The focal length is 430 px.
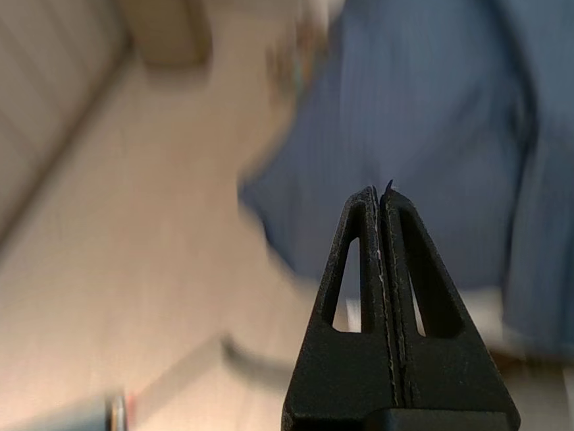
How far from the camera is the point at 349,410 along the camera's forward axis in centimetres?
6.9

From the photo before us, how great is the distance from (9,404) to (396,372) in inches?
43.60

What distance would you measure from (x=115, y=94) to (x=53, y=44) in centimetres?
25.0

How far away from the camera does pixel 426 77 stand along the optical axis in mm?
312

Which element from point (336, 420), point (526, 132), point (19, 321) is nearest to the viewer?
point (336, 420)

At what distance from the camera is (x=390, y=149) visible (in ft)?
0.993

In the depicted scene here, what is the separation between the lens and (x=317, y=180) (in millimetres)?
372

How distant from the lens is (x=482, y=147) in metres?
0.307

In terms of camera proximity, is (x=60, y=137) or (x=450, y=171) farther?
(x=60, y=137)

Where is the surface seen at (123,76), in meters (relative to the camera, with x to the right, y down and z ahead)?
(-0.504, -0.432, 1.406)

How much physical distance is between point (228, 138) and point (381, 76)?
3.196 feet

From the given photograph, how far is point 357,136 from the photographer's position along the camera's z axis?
30.9 centimetres

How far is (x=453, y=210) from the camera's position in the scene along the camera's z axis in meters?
0.333

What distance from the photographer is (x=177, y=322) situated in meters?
1.004

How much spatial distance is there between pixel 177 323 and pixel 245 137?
54.5 centimetres

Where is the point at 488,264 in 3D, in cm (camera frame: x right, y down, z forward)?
(17.1, 4.2, 34.7)

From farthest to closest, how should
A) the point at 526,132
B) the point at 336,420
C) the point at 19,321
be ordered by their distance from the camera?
the point at 19,321, the point at 526,132, the point at 336,420

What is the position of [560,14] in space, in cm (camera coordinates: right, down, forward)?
(22.3, -16.5, 32.4)

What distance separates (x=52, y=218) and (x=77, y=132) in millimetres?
259

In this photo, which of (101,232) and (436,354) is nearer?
(436,354)

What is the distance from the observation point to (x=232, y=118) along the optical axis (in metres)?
1.288

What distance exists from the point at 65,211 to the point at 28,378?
1.354 ft

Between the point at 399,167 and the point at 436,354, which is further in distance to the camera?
the point at 399,167
